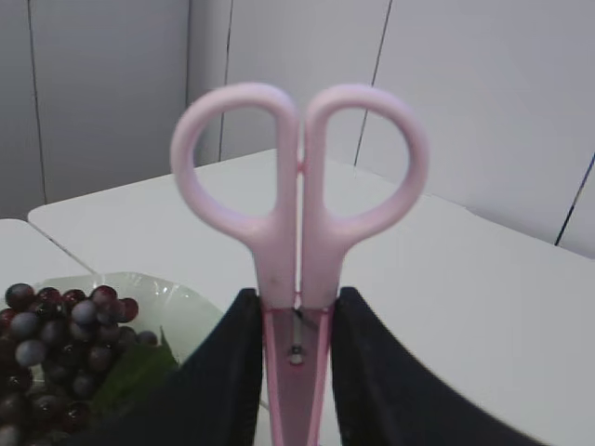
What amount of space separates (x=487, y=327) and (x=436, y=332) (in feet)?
0.222

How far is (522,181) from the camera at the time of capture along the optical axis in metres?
0.788

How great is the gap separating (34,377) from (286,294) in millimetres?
298

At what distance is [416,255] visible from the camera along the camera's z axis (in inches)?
26.02

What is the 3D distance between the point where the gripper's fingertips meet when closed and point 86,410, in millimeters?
266

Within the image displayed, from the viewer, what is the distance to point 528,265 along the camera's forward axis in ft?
2.211

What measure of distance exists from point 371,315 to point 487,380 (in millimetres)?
415

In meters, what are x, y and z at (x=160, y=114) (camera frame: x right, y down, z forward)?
(-0.361, -0.236, 1.191)

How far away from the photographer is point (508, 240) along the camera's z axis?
2.442ft

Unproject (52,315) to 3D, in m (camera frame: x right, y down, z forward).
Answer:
(-0.177, 0.079, 0.329)

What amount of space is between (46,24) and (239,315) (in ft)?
3.241

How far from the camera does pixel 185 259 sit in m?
0.571

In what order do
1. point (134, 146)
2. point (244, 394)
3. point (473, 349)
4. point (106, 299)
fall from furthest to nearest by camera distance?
point (134, 146) > point (473, 349) > point (106, 299) > point (244, 394)

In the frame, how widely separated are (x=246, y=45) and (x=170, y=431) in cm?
110.1

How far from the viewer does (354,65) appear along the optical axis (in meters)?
0.920

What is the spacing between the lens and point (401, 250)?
667 mm

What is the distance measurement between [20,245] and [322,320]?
0.550 m

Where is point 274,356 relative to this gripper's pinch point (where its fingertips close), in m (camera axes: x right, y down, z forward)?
(-0.006, 0.016, 0.004)

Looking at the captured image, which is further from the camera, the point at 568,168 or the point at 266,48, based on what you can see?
the point at 266,48

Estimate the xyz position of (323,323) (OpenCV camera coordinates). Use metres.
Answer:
(0.006, 0.031, 0.119)

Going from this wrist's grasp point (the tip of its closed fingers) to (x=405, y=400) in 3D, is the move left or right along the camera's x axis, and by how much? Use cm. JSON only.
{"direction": "right", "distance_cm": 1.7}

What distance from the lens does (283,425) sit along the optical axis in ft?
0.455

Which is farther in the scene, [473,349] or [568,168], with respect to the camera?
[568,168]

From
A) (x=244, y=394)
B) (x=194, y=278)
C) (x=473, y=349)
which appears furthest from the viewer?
(x=194, y=278)

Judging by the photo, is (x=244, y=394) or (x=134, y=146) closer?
(x=244, y=394)

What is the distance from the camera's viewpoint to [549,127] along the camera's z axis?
74.0 cm

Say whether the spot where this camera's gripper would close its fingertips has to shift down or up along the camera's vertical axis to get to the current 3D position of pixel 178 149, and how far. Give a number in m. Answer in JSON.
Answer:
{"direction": "up", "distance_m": 0.038}
